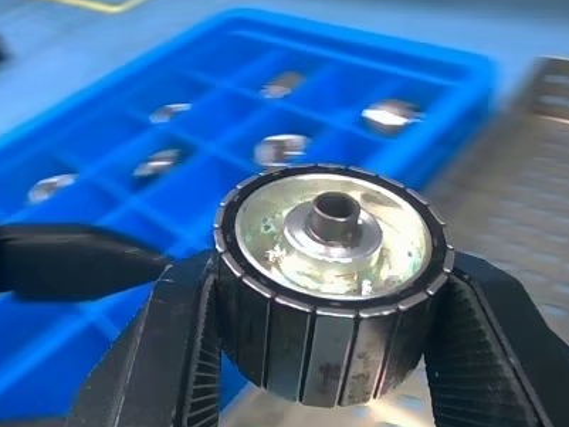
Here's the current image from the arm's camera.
For my lab report, what is the width of the metal roller @ x=324, y=280 (cm)?
The real width of the metal roller @ x=324, y=280 is roughly 3.2 cm.
I'm trying to tell which is farther from the camera, the blue tray @ x=231, y=44 or the metal roller @ x=324, y=280.
Comparing the blue tray @ x=231, y=44 with the metal roller @ x=324, y=280, the object at greater depth is the blue tray.
Straight-line distance, the blue tray @ x=231, y=44 to the metal roller @ x=324, y=280 (cm)?
Measured point to point, the blue tray @ x=231, y=44 and the metal roller @ x=324, y=280 are 41.2 cm apart.
